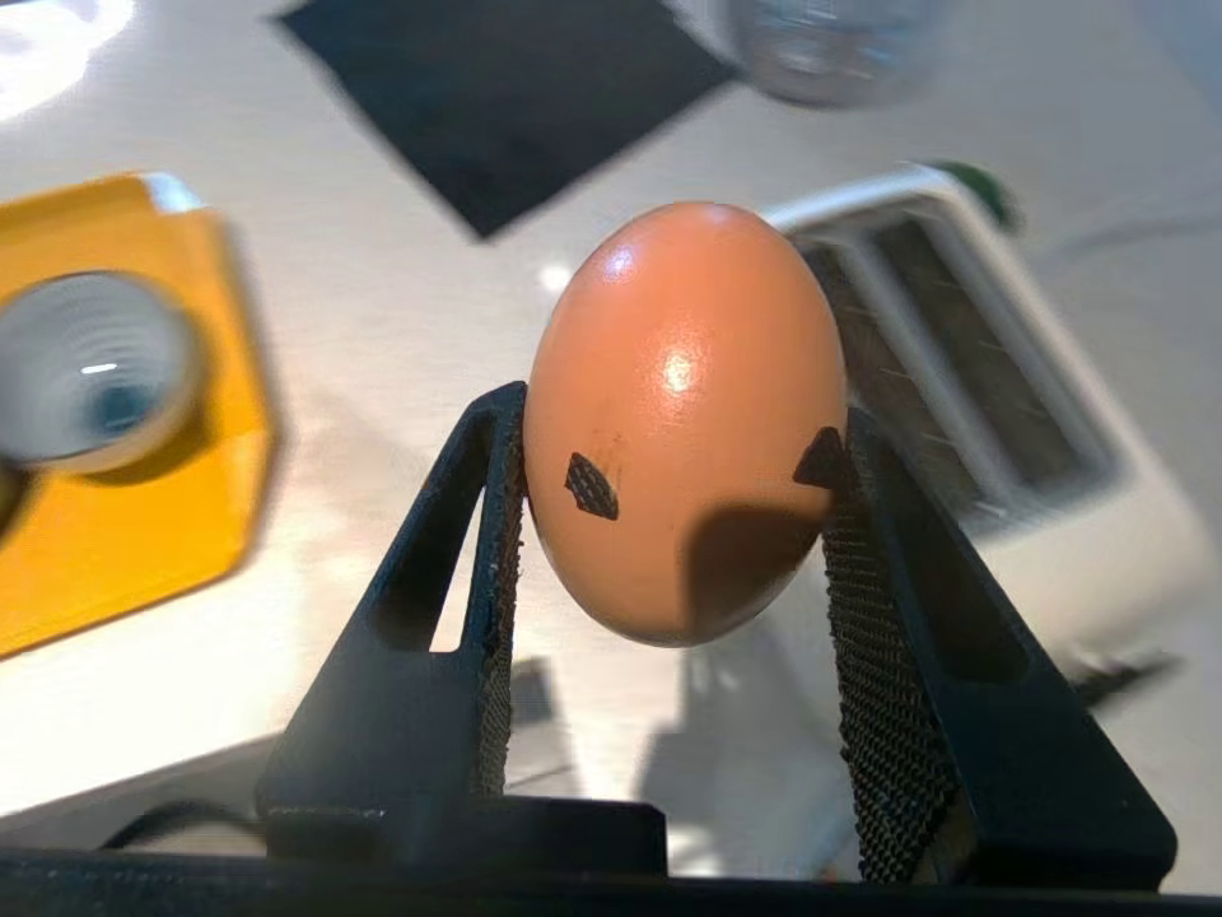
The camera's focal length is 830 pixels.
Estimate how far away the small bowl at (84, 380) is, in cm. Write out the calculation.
Physical size ≈ 11.5 cm
Opposite edges: (18, 296), (143, 455)
Apparent size = sqrt((143 - 18)^2 + (455 - 296)^2) = 202 px
Distance = focal length * physical size / apparent size = 830 * 11.5 / 202 = 47.3 cm
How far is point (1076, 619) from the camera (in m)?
0.294
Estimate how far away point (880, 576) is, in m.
0.090
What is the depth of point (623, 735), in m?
0.420
